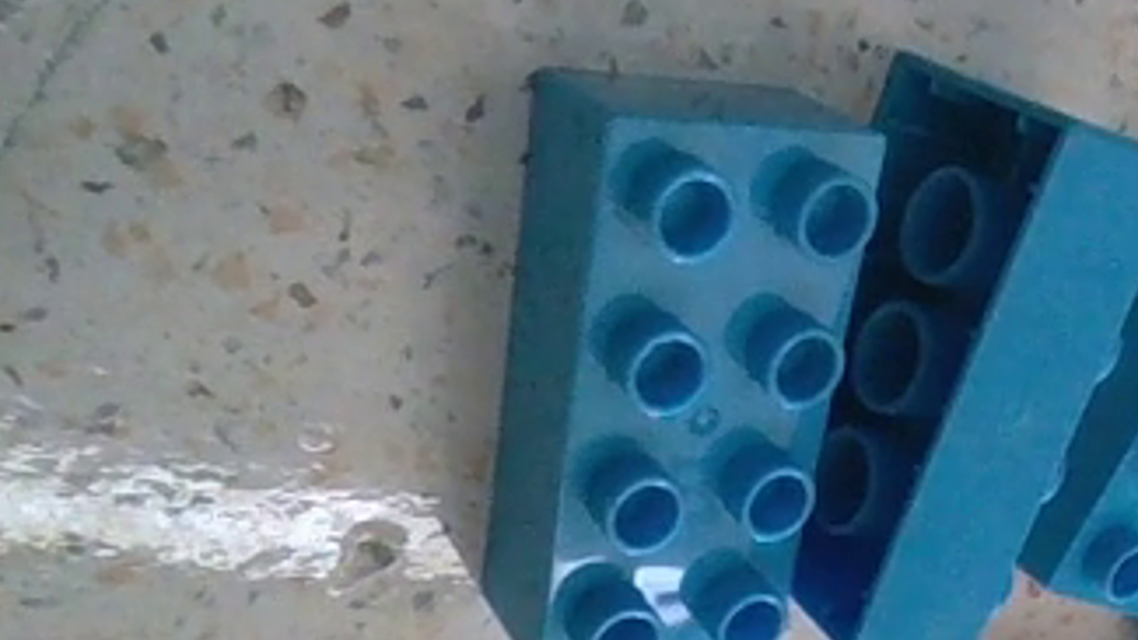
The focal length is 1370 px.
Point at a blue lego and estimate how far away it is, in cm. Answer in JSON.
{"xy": [695, 211], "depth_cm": 13.0}
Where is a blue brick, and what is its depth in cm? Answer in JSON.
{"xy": [1020, 218], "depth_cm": 14.5}
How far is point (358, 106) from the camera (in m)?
0.132
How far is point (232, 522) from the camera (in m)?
0.146
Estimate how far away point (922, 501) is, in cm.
14.9
